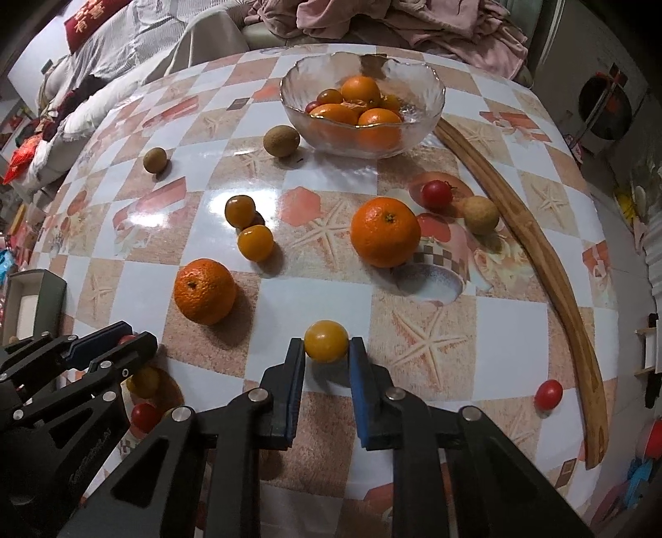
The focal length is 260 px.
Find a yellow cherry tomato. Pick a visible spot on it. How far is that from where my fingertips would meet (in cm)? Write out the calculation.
Where the fingertips would meet: pixel (326, 352), depth ≈ 12.9 cm
Yellow cherry tomato: pixel (325, 341), depth ≈ 10.8 cm
Forward = object depth − fingertip depth = 10.8 − 12.9 = -2.1 cm
Right of the fingertips ≈ -0.1 cm
Down from the fingertips ≈ -1.1 cm
Distance = √(forward² + right² + down²) = √((-2.1)² + (-0.1)² + (-1.1)²) = 2.4 cm
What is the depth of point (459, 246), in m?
0.148
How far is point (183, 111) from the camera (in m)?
0.230
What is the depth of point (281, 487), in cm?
11.0
